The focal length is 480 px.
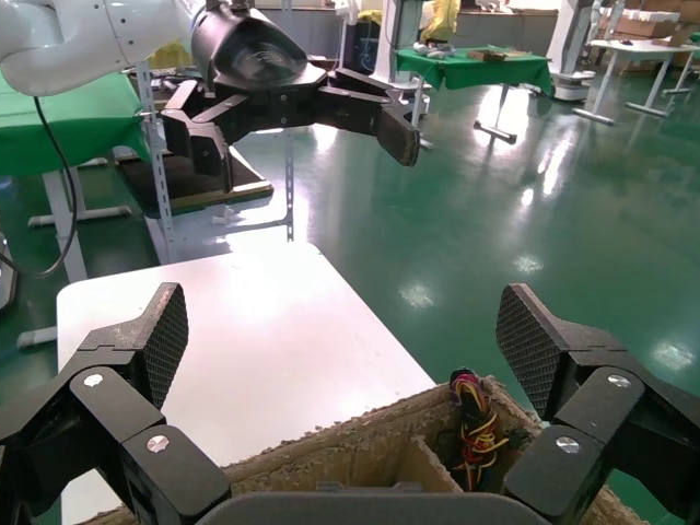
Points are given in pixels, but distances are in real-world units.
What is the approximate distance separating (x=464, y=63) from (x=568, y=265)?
186.0cm

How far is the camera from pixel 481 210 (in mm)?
2732

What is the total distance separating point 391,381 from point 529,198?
236.8 centimetres

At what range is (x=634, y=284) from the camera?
7.173ft

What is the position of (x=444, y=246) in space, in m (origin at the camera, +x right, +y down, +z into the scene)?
(0.455, -0.077, 2.377)

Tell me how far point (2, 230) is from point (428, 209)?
2151 millimetres

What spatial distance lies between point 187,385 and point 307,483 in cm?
44.2

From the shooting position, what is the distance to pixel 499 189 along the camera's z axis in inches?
116.84

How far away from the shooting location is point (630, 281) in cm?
220.6

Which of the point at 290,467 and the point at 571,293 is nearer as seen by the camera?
the point at 290,467

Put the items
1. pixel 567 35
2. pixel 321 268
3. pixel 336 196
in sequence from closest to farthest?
pixel 321 268 → pixel 336 196 → pixel 567 35

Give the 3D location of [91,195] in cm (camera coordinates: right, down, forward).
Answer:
(-138.6, -36.1, 244.4)

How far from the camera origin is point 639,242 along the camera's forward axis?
2508mm

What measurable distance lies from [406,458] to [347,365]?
0.393m

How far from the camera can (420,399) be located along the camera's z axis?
43.1 centimetres

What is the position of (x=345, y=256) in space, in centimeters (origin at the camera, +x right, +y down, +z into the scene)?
(-2.8, -2.8, 223.6)

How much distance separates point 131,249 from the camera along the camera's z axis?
6.744 feet

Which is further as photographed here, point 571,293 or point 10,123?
point 571,293

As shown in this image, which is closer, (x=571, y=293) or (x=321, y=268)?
(x=321, y=268)

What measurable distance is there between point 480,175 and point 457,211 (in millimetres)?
584

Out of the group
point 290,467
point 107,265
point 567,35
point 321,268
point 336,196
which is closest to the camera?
point 290,467

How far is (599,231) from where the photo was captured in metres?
2.596

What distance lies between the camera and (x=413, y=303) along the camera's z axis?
1982 millimetres
